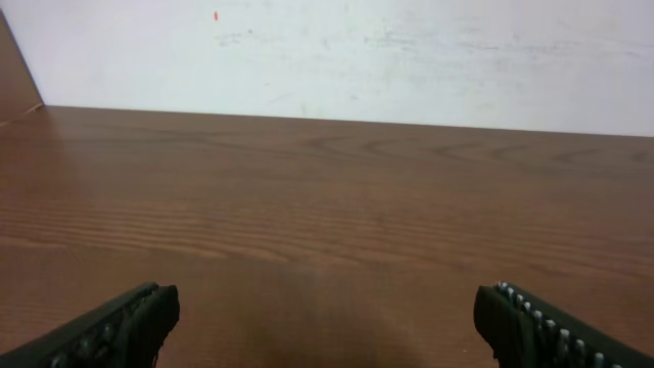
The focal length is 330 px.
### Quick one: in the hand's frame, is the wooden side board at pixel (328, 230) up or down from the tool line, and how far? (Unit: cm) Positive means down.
13.4

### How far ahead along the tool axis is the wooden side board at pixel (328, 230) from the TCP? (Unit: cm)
23.5

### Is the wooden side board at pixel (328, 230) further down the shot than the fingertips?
no

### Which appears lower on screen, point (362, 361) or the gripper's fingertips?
point (362, 361)

